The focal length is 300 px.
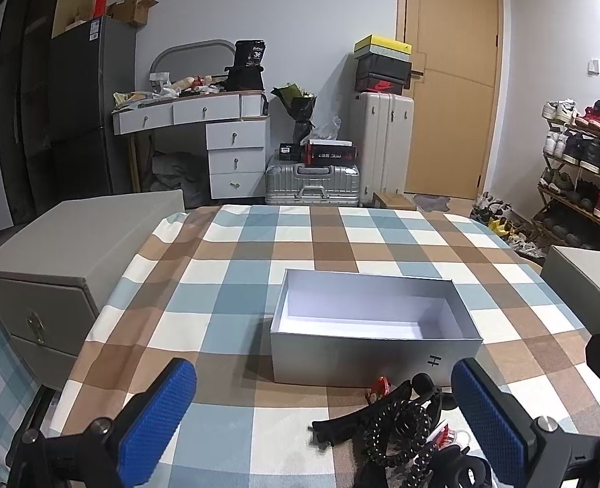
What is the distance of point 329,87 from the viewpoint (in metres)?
1.878

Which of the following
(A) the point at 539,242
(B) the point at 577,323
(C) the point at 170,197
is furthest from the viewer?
(A) the point at 539,242

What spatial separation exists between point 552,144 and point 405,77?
3.027 ft

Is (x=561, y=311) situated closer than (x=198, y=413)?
No

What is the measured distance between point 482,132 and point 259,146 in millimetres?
1762

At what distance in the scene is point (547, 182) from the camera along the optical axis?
1.217m

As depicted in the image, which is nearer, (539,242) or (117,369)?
(117,369)

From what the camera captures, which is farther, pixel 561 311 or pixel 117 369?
pixel 561 311

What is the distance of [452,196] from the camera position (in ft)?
7.378

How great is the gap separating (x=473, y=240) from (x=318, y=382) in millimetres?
468

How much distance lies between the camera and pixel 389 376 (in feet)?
0.772

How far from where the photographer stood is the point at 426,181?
220.0cm

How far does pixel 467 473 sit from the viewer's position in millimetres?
132

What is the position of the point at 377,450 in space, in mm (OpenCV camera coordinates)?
(54, 147, 173)

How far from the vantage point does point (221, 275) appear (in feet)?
1.353

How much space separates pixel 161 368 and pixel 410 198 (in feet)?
7.170

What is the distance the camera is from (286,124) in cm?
193.6

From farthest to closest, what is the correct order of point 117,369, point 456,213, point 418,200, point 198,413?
point 418,200 → point 456,213 → point 117,369 → point 198,413

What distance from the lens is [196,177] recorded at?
1.845 meters

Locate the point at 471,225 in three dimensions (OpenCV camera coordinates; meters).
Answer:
(0.391, -0.050, 0.608)

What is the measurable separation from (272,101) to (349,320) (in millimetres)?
1875

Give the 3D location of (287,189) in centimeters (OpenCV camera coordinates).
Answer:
(-6.4, -27.5, 149.4)

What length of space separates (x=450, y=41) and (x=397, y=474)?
2509mm
